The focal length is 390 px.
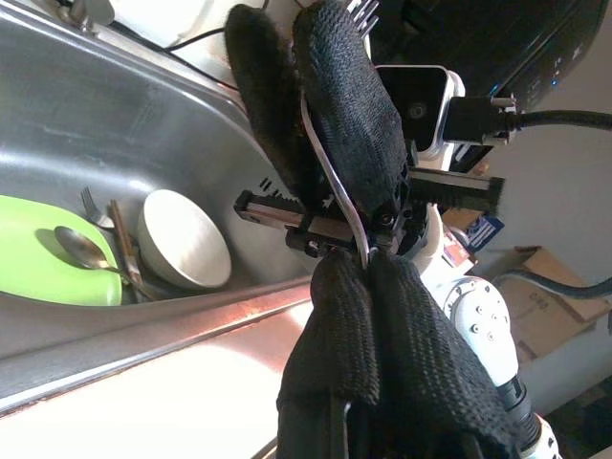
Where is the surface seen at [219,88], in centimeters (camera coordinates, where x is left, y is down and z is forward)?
(15.8, -24.7, 65.9)

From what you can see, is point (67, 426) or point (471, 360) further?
point (67, 426)

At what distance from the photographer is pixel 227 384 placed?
0.232 metres

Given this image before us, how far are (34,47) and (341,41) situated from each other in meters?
0.471

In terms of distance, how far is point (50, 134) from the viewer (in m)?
0.483

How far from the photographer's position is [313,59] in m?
0.078

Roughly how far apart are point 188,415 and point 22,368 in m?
0.082

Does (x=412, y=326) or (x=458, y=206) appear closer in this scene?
(x=412, y=326)

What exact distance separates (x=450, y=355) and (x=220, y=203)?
1.915 feet

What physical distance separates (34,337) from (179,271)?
12.83 inches

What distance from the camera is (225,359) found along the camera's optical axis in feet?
0.803

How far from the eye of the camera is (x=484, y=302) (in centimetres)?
23.0

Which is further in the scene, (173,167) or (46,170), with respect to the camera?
(173,167)

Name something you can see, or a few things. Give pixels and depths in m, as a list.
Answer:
- white bowl [185, 240]: 0.563 m
- green plate [43, 263]: 0.390 m

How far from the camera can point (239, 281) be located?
0.589m

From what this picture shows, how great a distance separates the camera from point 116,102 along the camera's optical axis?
0.515 metres

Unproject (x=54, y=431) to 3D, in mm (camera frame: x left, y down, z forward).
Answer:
(102, 80, 150)

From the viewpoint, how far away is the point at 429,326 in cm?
6.6
